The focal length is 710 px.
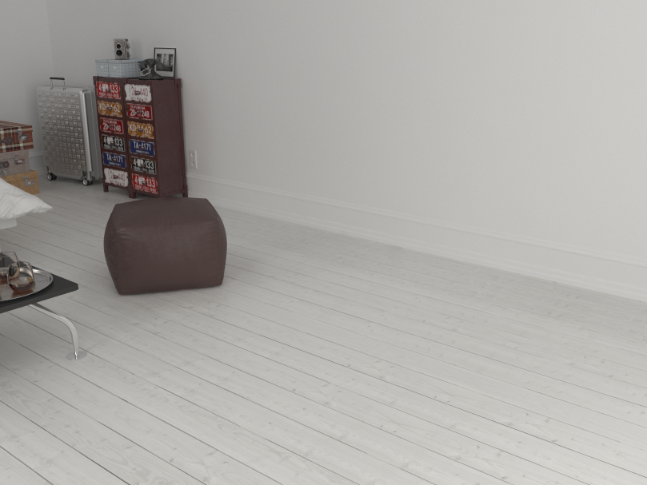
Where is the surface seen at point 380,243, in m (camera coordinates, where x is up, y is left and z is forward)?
(0.00, -0.36, 4.45)

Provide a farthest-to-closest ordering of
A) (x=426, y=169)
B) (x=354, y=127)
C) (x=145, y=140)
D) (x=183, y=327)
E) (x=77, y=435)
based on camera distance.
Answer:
1. (x=145, y=140)
2. (x=354, y=127)
3. (x=426, y=169)
4. (x=183, y=327)
5. (x=77, y=435)

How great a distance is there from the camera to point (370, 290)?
3658 millimetres

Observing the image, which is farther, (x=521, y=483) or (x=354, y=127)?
(x=354, y=127)

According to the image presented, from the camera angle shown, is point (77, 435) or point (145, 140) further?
point (145, 140)

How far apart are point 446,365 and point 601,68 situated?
1667mm

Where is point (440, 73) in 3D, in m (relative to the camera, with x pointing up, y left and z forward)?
(0.94, -0.65, 3.95)

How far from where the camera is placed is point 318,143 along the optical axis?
4643 millimetres

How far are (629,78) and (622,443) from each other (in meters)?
1.81

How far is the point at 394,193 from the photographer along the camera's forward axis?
4.34 metres

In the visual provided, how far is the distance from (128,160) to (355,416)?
12.2 feet

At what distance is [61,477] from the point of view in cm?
215

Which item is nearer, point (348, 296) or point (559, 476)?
point (559, 476)

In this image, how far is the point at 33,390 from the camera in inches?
105

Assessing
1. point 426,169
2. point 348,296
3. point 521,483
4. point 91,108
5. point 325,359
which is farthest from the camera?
point 91,108

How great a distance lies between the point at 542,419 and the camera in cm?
245

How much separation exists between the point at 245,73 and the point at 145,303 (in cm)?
208

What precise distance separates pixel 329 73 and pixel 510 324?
6.75 feet

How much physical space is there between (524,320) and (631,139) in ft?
3.33

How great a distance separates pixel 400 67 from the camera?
411cm

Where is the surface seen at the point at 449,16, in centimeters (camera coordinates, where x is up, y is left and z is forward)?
(123, -68, 384)

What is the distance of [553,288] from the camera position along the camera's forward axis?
368 centimetres

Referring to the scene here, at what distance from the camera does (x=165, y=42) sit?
539 centimetres
